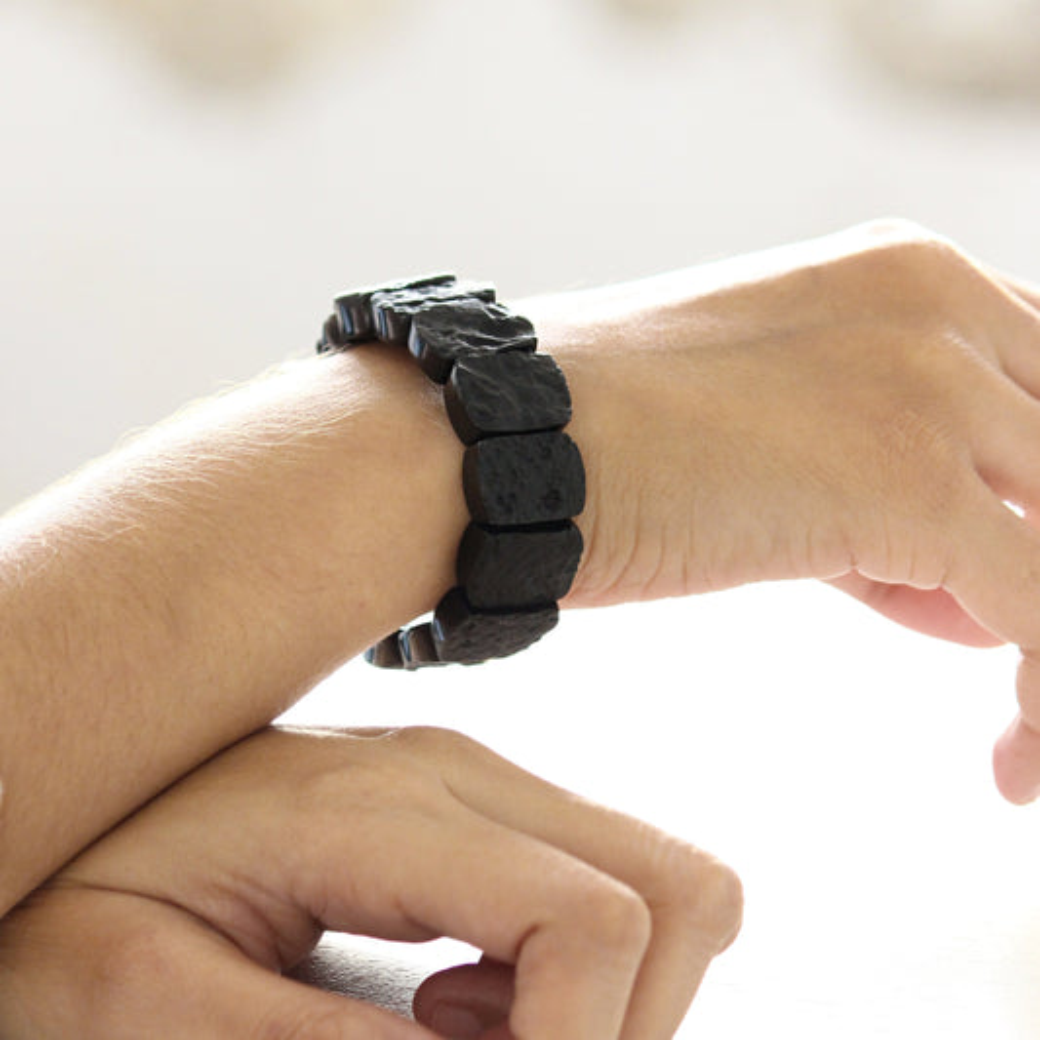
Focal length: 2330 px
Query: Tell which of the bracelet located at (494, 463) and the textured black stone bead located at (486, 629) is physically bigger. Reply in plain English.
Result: bigger is the bracelet
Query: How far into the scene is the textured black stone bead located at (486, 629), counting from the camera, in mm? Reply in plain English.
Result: It's about 420 mm away.
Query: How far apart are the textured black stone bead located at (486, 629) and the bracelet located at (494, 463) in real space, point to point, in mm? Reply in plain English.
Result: Straight line: 31 mm.
